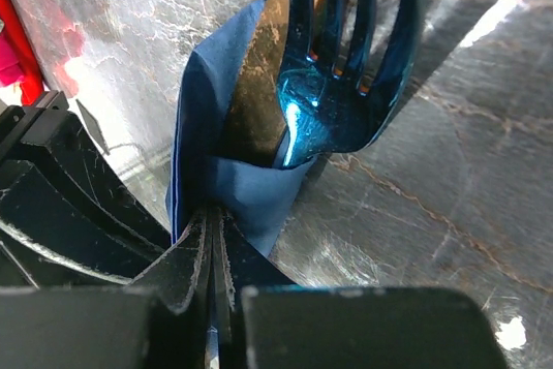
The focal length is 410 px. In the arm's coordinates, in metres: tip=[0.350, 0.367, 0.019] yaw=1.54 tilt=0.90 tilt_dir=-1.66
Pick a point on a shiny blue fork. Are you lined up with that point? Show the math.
Shiny blue fork: pixel (333, 115)
Where the gripper would land if lowered vertically: (238, 198)
Offset right in the image ≈ 0.037 m
Offset up in the image ≈ 0.072 m
Image right, in the arm's axes = (cos(yaw), sin(yaw)) = (cos(1.54), sin(1.54)) = (0.031, 1.000)
Image up, in the arm's axes = (-sin(yaw), cos(yaw)) = (-1.000, 0.031)
Move = offset right * image right + offset up * image up = 0.037 * (0.031, 1.000) + 0.072 * (-1.000, 0.031) = (-0.071, 0.039) m
Target = tip + move = (0.350, 0.367) + (-0.071, 0.039) = (0.279, 0.406) m
Distance to move = sqrt((-0.071)^2 + 0.039^2) = 0.081 m
Lined up (within 0.02 m)? 0.081 >= 0.02, so no
